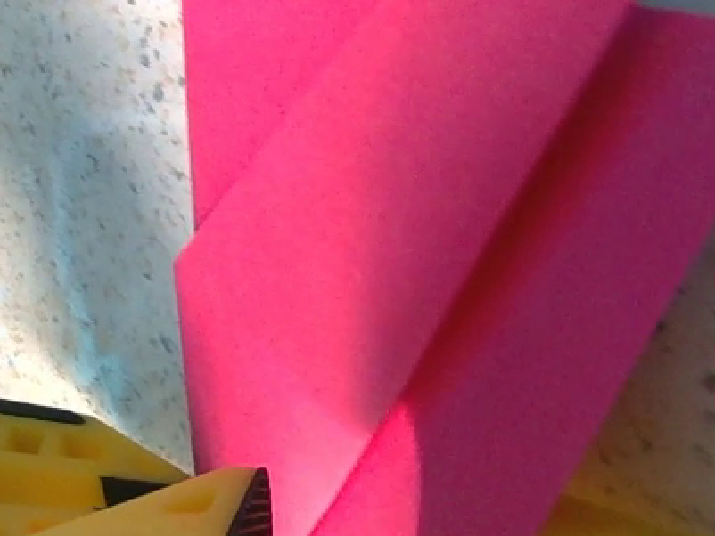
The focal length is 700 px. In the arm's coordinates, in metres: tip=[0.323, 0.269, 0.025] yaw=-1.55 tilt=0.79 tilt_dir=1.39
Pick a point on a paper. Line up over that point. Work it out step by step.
Paper: at (452, 307)
Spot straight below the gripper: (376, 486)
Error right in the picture: about 0.010 m
Error up in the picture: about 0.030 m
Picture right, in the arm's axes = (cos(yaw), sin(yaw)) = (cos(-1.55), sin(-1.55)) = (0.021, -1.000)
Picture up, in the arm's axes = (-sin(yaw), cos(yaw)) = (1.000, 0.021)
Move = error right * picture right + error up * picture up = 0.010 * (0.021, -1.000) + 0.030 * (1.000, 0.021) = (0.030, -0.009) m
Goal = tip + move = (0.323, 0.269) + (0.030, -0.009) = (0.353, 0.260) m
Distance to move = sqrt(0.030^2 + (-0.009)^2) = 0.031 m
Lined up already (within 0.02 m)? 0.031 >= 0.02, so no
